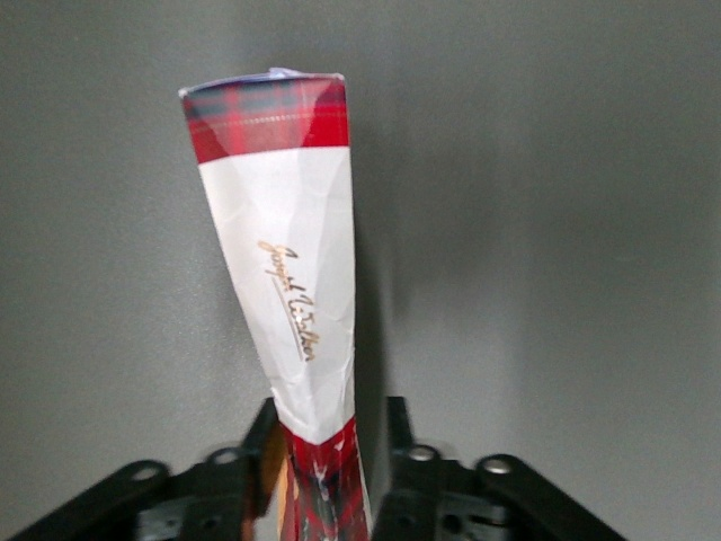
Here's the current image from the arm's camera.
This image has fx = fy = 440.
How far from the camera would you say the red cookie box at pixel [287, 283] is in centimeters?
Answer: 10.8 cm
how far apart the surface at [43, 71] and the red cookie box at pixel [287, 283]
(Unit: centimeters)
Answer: 17.3 cm
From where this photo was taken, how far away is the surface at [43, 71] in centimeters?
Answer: 19.1 cm
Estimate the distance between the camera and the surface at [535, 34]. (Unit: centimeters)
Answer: 20.1 cm
